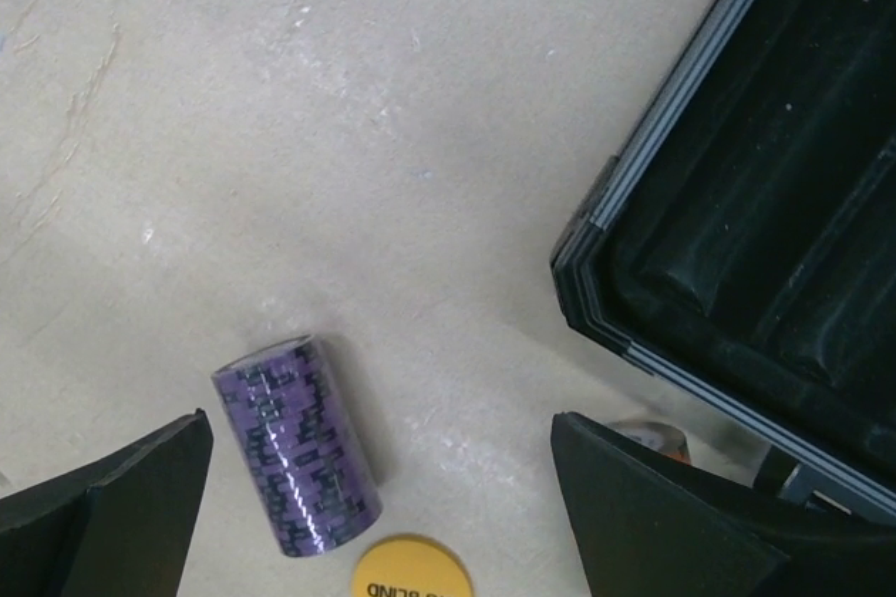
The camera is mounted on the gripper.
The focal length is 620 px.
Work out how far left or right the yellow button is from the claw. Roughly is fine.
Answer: 0.01 metres right
